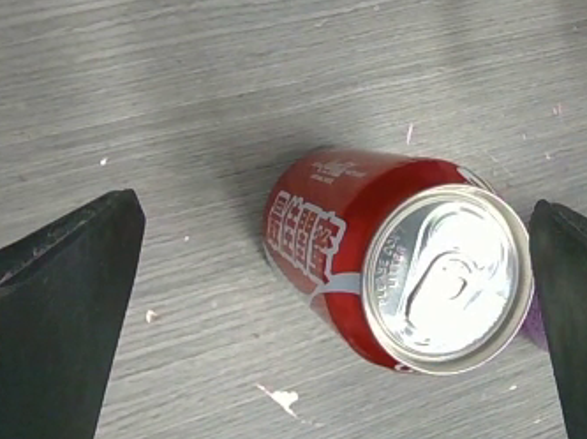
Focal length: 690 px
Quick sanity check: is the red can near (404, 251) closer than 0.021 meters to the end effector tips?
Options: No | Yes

No

